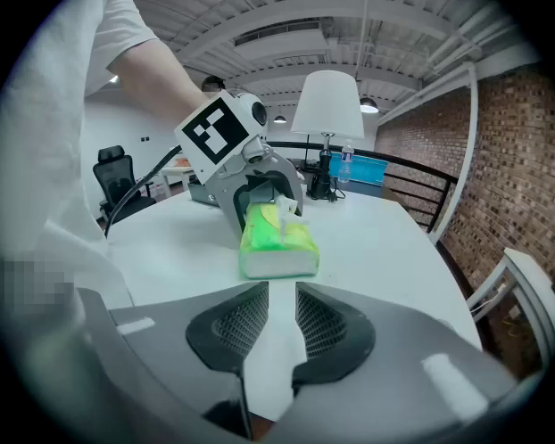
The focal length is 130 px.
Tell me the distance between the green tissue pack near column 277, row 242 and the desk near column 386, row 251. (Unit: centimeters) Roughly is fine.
~21 cm.

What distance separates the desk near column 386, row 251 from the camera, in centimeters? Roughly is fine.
~21 cm.

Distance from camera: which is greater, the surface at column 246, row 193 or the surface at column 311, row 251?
The surface at column 246, row 193.

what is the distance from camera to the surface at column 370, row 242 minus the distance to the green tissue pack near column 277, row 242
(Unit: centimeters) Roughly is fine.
~9 cm.

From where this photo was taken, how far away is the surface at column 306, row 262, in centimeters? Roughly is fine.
~16 cm.

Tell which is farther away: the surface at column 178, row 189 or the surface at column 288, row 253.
The surface at column 178, row 189.

